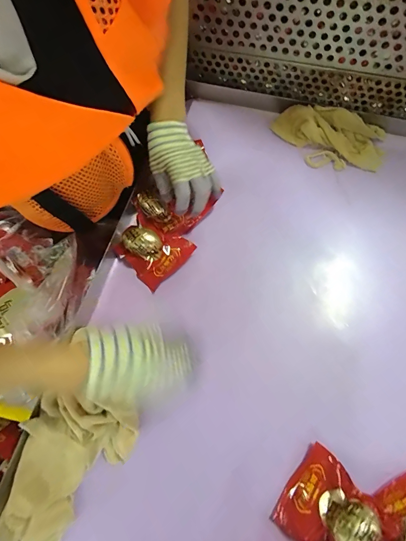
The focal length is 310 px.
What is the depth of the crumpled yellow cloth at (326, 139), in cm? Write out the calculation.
Edge pixels: (270, 126), (386, 137)
True size ≈ 23.0 cm
Size in pixels = √((386 − 270)² + (137 − 126)²) = 117 px
Depth = focal length × true size ÷ size in pixels = 310 × 23.0 ÷ 117 = 60.9 cm
